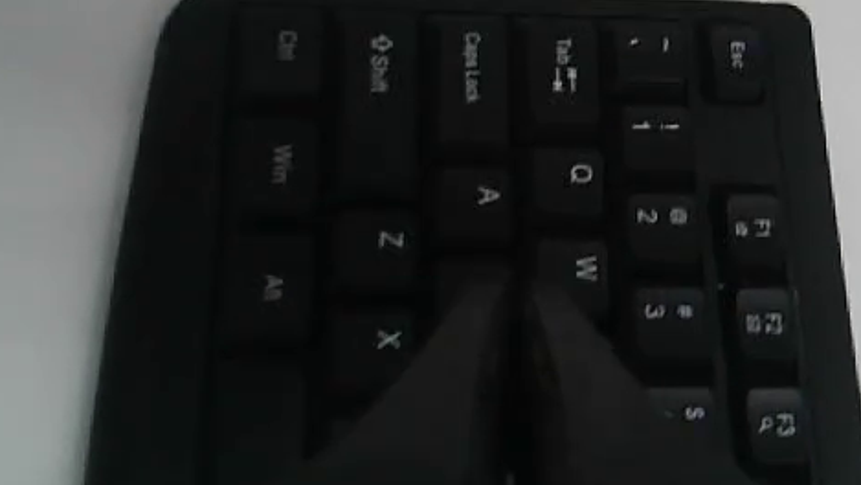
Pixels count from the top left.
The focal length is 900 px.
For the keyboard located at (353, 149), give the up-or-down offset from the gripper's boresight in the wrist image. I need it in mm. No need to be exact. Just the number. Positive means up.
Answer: 9
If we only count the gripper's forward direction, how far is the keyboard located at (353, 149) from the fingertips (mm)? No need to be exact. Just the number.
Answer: 64
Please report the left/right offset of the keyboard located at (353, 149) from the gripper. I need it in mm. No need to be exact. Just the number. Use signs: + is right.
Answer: -30
